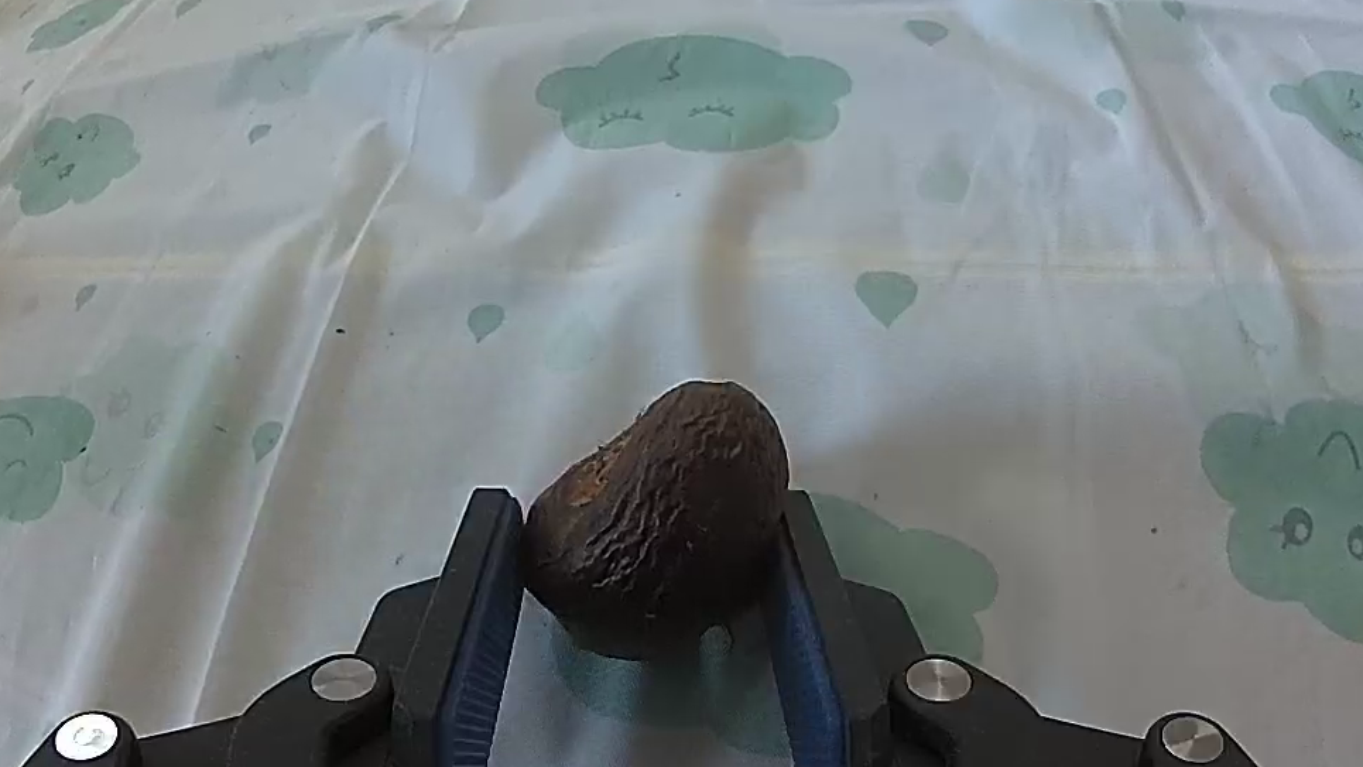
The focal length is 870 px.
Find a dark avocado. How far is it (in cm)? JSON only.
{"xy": [661, 520], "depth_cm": 9.9}
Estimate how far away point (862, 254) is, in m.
0.163
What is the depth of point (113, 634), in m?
0.132
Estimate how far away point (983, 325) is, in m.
0.147
